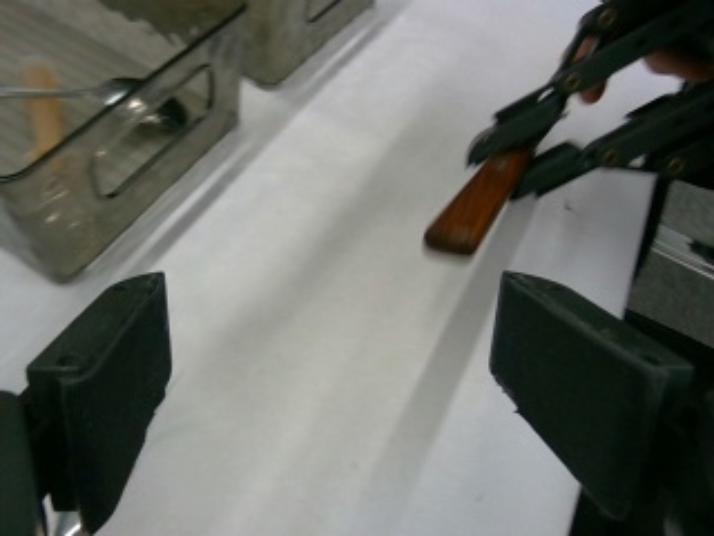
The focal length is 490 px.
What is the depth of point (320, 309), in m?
0.242
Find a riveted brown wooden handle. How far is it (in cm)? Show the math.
Pixel: (489, 179)
Edge pixels: (466, 186), (497, 212)
Apparent span = √((497 - 466)² + (212 - 186)²) = 40 px
Actual span ≈ 1.7 cm
Distance = focal length × actual span / apparent span = 490 × 1.7 / 40 = 20.8 cm
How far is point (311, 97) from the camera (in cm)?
32.4
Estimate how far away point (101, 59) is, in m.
0.318
